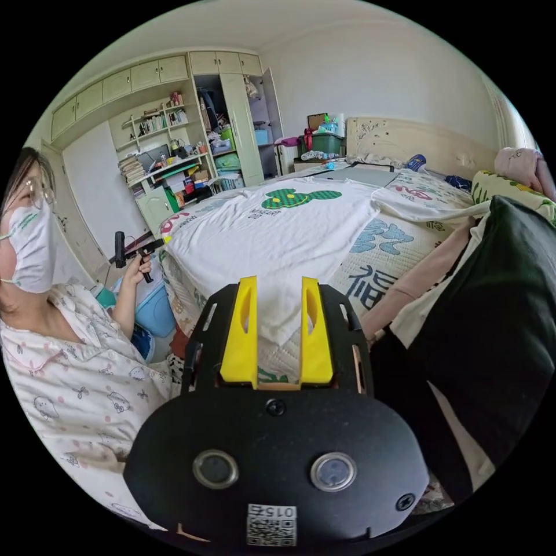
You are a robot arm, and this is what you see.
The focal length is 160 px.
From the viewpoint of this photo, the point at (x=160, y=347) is 123 cm away.
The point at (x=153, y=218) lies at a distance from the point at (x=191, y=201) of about 109 cm.
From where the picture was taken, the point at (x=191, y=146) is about 273 cm away.
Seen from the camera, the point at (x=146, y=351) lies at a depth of 115 cm.
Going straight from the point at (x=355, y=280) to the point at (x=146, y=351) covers 172 cm.
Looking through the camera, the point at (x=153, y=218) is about 274 cm away.
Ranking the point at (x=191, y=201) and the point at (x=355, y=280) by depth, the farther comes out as the point at (x=191, y=201).
